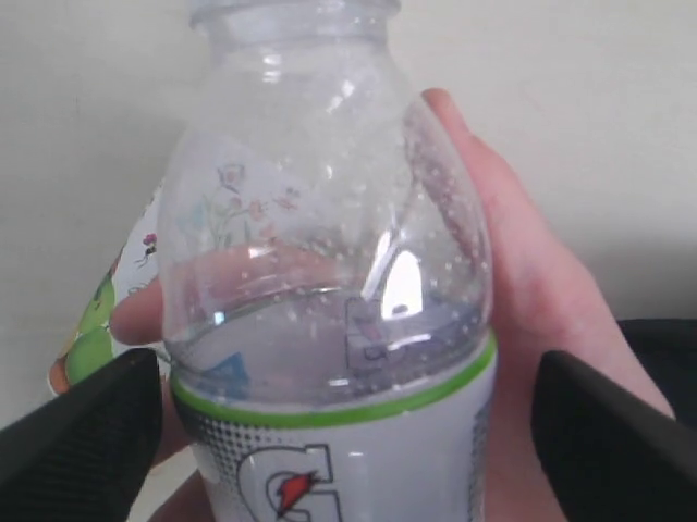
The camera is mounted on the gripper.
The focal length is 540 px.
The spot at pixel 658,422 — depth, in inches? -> 3.4 inches
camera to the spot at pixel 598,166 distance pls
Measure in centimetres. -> 25.6 centimetres
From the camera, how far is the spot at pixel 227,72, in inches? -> 9.2 inches
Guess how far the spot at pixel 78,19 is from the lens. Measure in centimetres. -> 23.6 centimetres
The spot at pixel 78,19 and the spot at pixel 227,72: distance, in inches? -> 2.7 inches
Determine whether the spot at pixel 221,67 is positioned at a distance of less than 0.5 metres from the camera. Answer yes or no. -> yes
